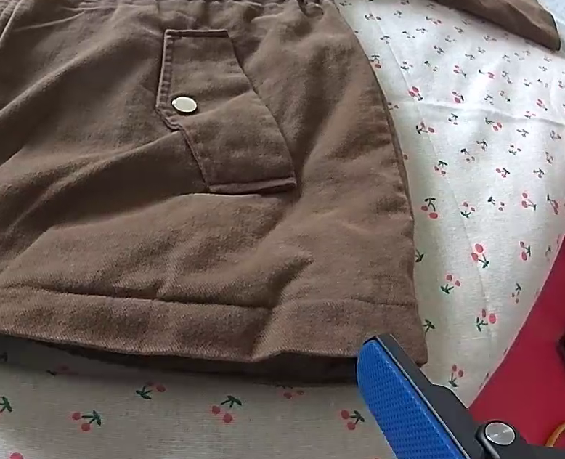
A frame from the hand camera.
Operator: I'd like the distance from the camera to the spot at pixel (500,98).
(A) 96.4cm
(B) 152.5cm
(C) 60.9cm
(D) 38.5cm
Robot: (D)
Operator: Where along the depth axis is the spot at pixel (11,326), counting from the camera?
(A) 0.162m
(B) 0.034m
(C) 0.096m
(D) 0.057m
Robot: (A)
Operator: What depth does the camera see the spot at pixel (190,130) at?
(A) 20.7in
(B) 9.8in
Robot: (B)
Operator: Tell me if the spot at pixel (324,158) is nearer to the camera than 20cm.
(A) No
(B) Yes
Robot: (A)
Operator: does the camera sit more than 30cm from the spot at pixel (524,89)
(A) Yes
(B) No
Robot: (A)
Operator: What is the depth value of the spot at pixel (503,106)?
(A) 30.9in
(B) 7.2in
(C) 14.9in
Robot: (C)
